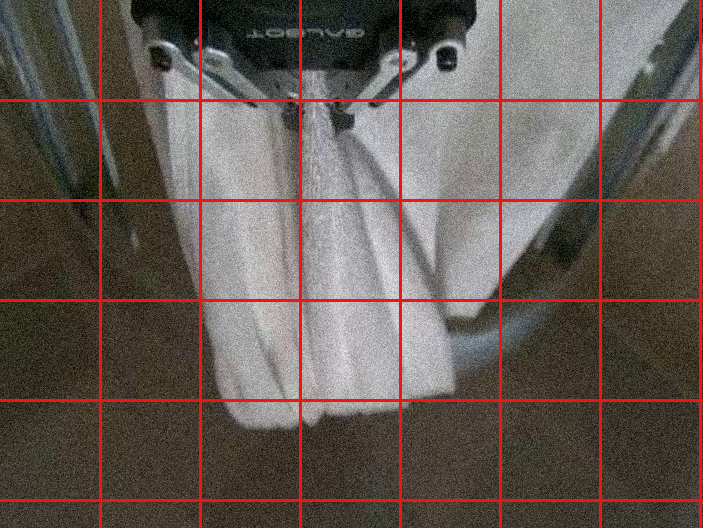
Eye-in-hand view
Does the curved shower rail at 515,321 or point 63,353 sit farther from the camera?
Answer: point 63,353
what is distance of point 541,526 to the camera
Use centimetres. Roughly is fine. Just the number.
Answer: 77
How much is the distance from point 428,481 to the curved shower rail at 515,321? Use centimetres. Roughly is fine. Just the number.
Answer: 36
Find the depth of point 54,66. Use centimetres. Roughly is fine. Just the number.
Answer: 41
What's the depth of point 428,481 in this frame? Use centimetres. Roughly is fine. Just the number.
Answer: 79
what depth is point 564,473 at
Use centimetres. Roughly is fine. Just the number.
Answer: 82
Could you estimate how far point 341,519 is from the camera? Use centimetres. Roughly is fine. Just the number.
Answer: 74
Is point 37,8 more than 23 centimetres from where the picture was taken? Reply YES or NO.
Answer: YES
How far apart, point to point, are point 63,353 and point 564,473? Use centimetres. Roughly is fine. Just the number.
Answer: 100
